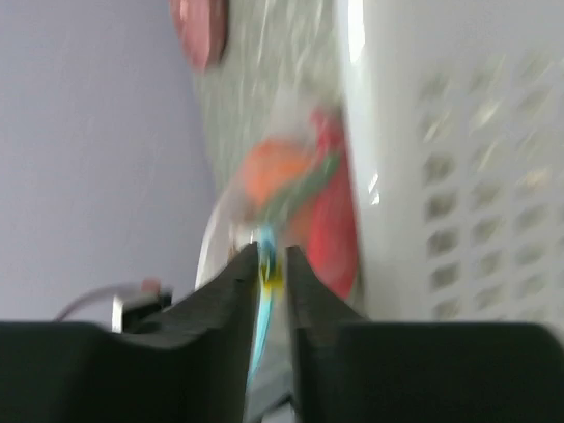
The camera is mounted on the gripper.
**Could you estimate how far pixel (265, 130) is from the camera (mm)?**
That's 446mm.

**What depth would a depth sensor at the camera report for pixel (540, 171) (mm)?**
The camera is 103mm from pixel (540, 171).

**Could you tell me how far apart pixel (122, 77) and pixel (5, 135) really are (mm)?**
Looks like 199mm.

**distance camera pixel (369, 250)
Measure in mm.**
Estimated at 114mm.

**Who's closer to the camera, pixel (122, 77) or pixel (507, 43)?**
Pixel (507, 43).

**How far away from the viewer does pixel (5, 135) sit (mm)?**
Its depth is about 624mm.

**Distance of pixel (107, 133) from the lens (mm)?**
Maybe 680mm.

